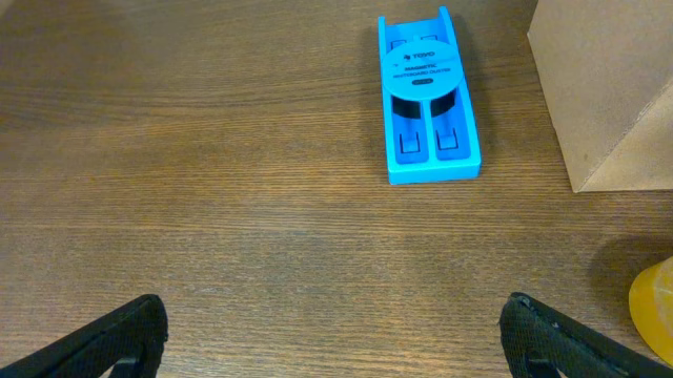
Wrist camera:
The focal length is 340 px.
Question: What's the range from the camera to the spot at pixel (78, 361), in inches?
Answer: That's 2.5 inches.

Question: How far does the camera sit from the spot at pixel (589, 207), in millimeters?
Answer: About 183 millimeters.

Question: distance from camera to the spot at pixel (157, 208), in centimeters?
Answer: Roughly 24.2 centimeters from the viewpoint.

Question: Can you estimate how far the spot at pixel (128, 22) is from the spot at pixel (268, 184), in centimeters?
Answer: Estimated: 29.8 centimeters.

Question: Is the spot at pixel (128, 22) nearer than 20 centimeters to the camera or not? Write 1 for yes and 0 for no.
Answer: 0

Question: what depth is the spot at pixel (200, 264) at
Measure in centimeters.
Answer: About 21.4 centimeters.

